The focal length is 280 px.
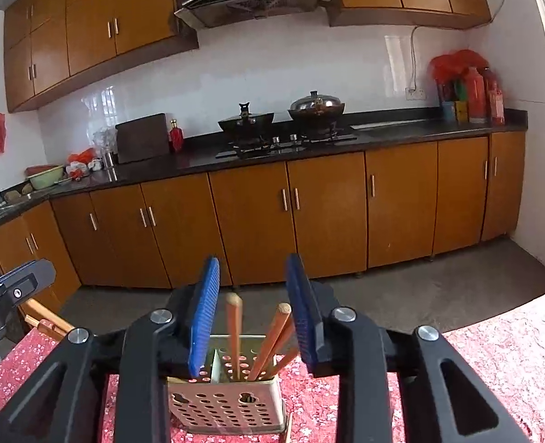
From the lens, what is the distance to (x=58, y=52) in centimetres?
121.6

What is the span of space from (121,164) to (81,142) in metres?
0.532

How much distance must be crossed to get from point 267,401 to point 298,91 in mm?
1760

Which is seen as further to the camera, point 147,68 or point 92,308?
point 147,68

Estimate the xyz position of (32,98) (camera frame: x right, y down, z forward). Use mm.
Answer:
(-1778, -862, 1363)

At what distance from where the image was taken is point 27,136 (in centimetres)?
164.3

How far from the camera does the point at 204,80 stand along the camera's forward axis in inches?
65.30

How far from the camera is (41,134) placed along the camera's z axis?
1817 mm

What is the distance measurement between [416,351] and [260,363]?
153 mm

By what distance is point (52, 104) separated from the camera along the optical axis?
171.8cm

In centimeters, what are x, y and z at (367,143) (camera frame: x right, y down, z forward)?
(45.9, -36.3, 124.7)

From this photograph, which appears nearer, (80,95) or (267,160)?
(267,160)

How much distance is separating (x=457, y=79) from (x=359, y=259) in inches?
53.56

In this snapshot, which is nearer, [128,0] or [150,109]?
[128,0]

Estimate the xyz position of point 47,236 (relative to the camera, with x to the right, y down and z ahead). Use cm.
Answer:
(-144.0, 14.3, 139.1)

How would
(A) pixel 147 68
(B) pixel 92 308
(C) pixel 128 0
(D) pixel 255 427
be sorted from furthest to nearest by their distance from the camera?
(A) pixel 147 68 → (B) pixel 92 308 → (C) pixel 128 0 → (D) pixel 255 427

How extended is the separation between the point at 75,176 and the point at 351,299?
2042 millimetres

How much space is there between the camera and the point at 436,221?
1.398 metres

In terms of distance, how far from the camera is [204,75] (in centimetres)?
164.6

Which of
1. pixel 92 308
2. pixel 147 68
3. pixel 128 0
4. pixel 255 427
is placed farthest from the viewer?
pixel 147 68

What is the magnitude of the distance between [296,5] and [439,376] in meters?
1.849

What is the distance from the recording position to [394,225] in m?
1.416

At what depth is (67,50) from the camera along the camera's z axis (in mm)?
1214
